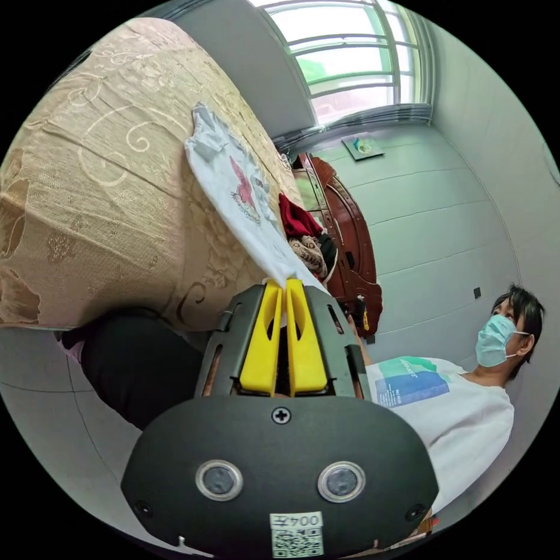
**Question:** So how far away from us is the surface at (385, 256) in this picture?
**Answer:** 144.3 centimetres

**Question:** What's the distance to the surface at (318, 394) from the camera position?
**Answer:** 5.9 centimetres

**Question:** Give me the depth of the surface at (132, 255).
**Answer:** 16.4 centimetres

